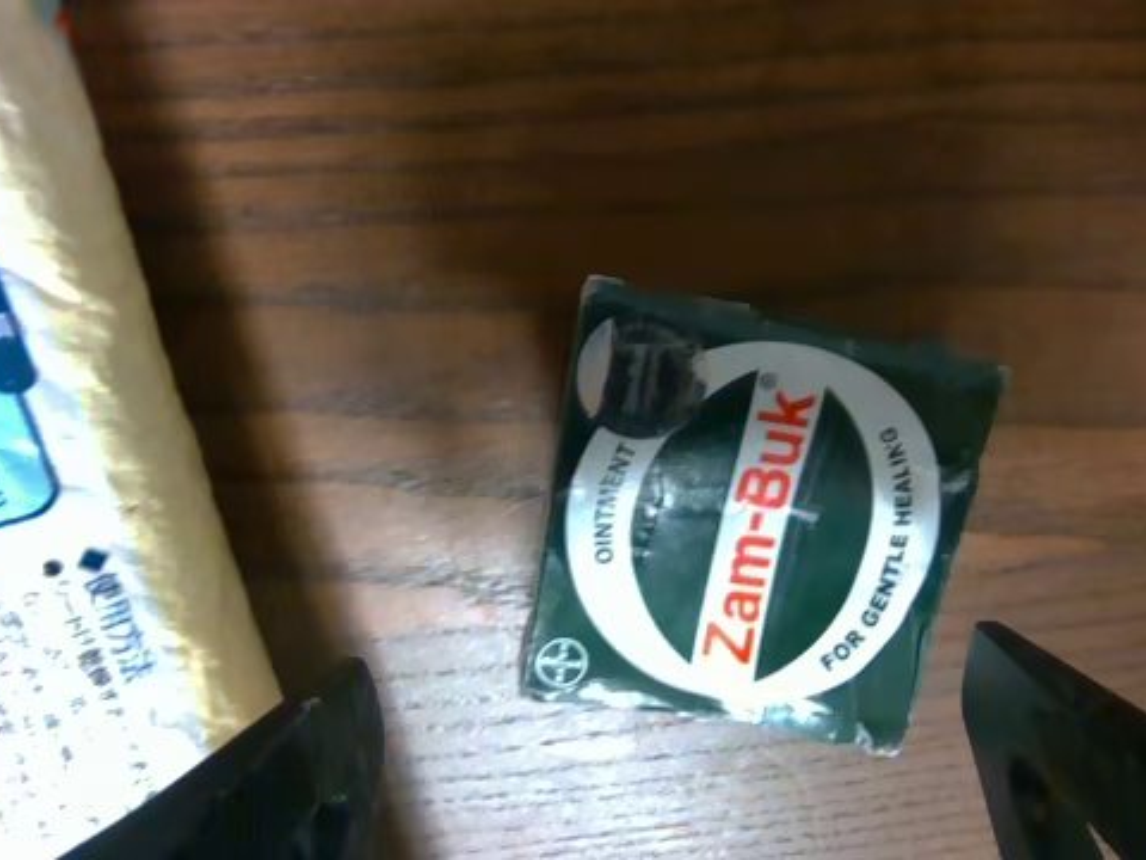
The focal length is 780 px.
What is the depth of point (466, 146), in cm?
12.3
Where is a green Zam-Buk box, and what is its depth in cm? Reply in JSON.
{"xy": [774, 443], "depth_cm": 11.1}
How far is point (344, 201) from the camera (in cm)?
12.4
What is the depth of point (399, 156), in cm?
12.3
